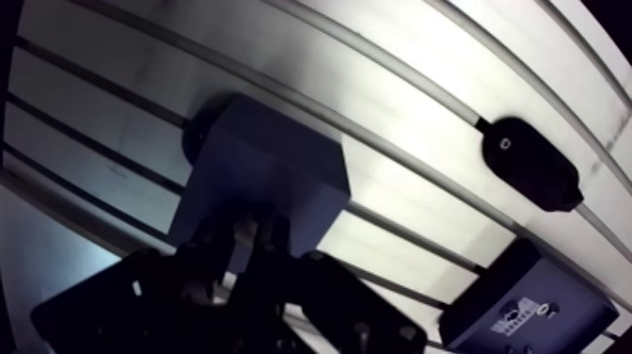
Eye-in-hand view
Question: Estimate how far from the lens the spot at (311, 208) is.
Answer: 176 mm

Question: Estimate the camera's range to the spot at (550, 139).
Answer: 229 mm

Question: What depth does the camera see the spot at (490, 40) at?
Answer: 204 mm

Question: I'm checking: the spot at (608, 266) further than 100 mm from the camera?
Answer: Yes

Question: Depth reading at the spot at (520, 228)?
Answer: 275 mm

